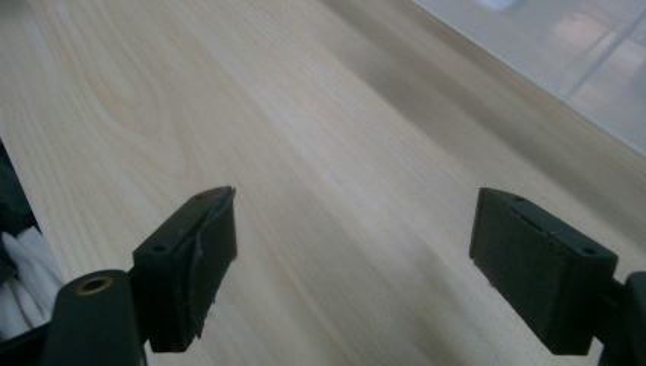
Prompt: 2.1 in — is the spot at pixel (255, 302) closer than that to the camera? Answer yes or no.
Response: no

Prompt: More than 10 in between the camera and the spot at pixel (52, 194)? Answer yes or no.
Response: no

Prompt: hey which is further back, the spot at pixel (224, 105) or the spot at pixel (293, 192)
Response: the spot at pixel (224, 105)

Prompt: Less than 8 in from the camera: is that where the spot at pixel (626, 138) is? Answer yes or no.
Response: yes

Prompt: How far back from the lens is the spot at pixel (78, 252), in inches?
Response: 5.3 in

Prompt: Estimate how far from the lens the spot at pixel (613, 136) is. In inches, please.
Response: 5.5 in

